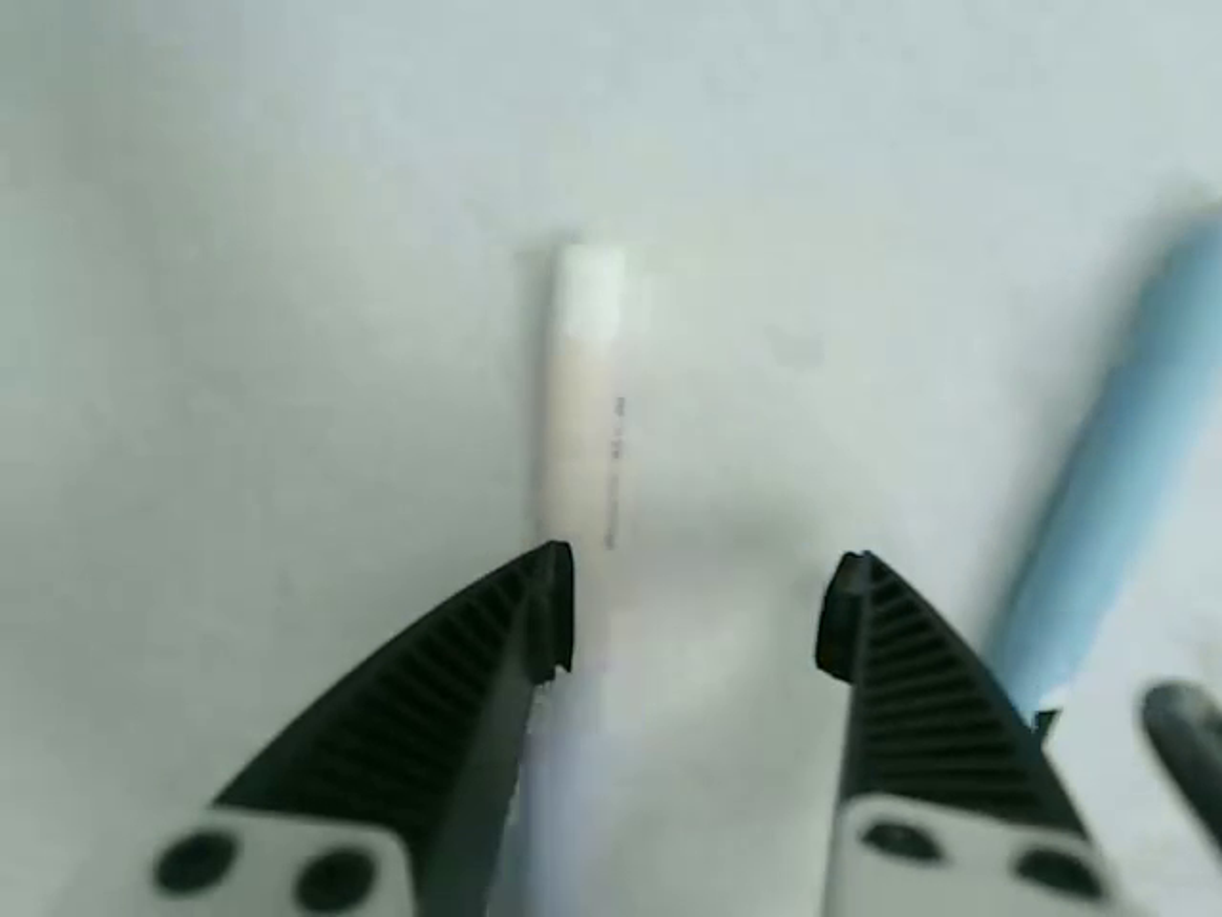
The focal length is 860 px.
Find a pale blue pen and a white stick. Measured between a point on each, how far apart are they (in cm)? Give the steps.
Pale blue pen: at (1108, 488), depth ≈ 14.0 cm
White stick: at (583, 409), depth ≈ 15.2 cm
Difference across the image ≈ 8.7 cm
Depth difference = 15.2 - 14.0 = 1.2 cm
Total distance = sqrt(difference across the image^2 + depth difference^2) = sqrt(8.7^2 + 1.2^2) = 8.8 cm
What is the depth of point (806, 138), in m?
0.137
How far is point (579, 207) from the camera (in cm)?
14.5
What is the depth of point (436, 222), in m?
0.149
